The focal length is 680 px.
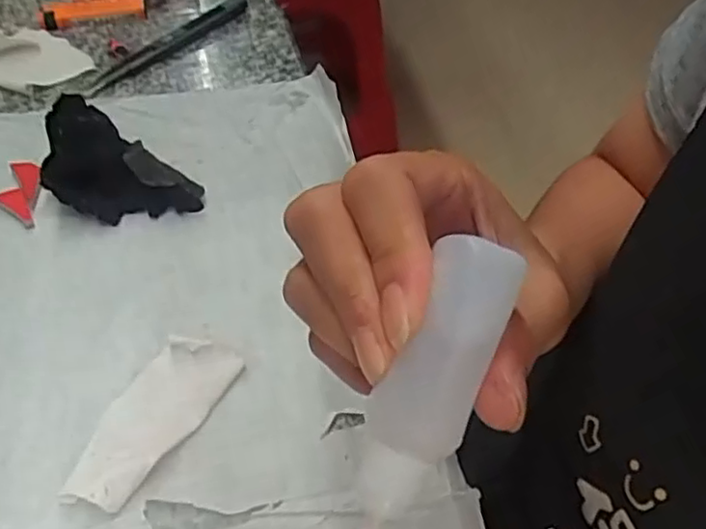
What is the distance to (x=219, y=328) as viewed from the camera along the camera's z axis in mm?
324

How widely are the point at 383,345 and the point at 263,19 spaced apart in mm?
438

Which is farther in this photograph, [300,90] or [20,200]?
[300,90]

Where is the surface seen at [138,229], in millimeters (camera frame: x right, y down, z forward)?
(-116, -19, 370)

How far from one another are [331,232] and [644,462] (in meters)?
0.149

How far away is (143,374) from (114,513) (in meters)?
0.064

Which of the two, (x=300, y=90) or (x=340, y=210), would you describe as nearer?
(x=340, y=210)

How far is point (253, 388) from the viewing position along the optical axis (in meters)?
0.305

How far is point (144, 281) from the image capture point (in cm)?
34.4

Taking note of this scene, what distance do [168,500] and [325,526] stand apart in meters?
0.063

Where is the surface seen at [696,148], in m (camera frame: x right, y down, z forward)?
(0.130, -0.044, 0.257)

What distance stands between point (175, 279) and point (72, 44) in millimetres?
255

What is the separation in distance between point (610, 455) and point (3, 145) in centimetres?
38.0

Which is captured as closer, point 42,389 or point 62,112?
point 42,389

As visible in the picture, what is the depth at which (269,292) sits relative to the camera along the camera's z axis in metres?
0.344

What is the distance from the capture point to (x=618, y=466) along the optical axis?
0.802 feet

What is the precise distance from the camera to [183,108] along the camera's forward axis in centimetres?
44.9

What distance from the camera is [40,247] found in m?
0.360

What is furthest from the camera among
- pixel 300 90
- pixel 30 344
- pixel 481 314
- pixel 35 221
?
pixel 300 90

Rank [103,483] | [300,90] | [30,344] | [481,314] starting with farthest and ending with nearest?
[300,90], [30,344], [103,483], [481,314]

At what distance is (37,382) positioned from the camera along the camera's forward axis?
304 mm

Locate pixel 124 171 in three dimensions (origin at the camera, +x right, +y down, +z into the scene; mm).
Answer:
(-125, -51, 374)

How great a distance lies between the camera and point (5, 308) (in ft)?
1.096
